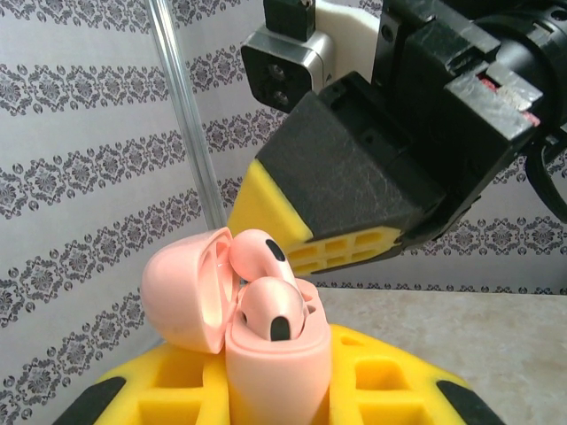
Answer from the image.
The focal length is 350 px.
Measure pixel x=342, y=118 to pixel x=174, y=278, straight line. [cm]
~9.3cm
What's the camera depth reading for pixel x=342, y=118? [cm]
~13.1cm
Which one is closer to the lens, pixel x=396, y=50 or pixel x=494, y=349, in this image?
pixel x=396, y=50
